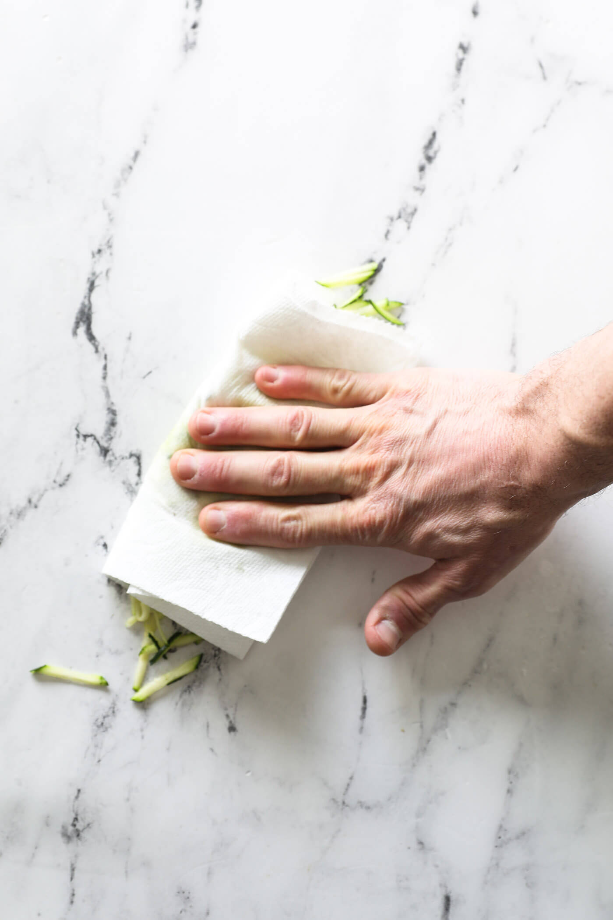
how wide would u say the folded paper towel seen at column 172, row 511 is
Use metres.
0.090
For a two-finger grasp, how wide is the shredded zucchini seen at column 71, row 675? Use metres.
0.007
Estimate the physical length of the shredded zucchini seen at column 71, row 675 from the picture. Use metres.
0.039
If I drew a straight line from the folded paper towel seen at column 172, row 511 to the shredded zucchini seen at column 71, row 675, how long would it be? Use metres.
0.104
